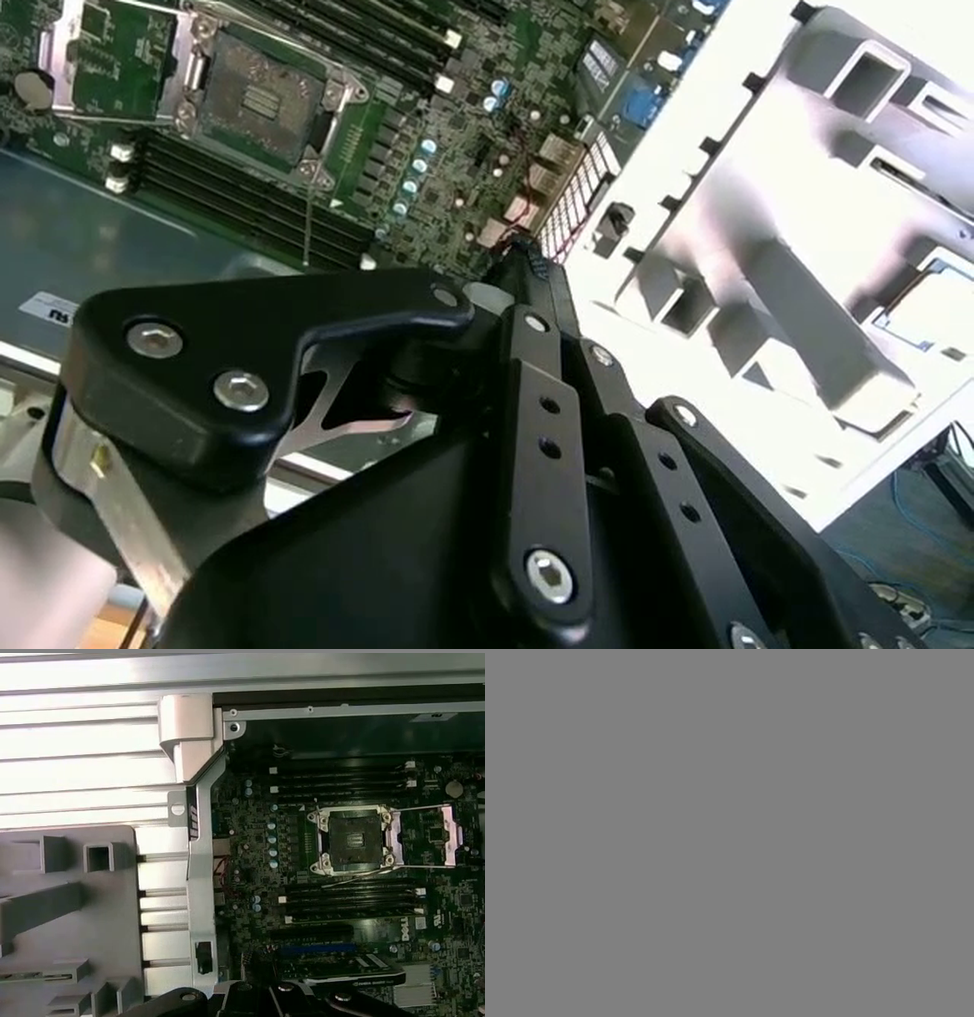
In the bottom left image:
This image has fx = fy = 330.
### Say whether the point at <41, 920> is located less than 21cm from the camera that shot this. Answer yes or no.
no

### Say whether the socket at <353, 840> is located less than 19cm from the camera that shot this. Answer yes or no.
no

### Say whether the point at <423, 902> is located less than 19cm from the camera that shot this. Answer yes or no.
no

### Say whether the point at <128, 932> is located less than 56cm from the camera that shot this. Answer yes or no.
yes

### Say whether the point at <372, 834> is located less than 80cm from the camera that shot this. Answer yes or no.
yes

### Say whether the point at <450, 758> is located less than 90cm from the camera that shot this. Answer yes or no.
yes

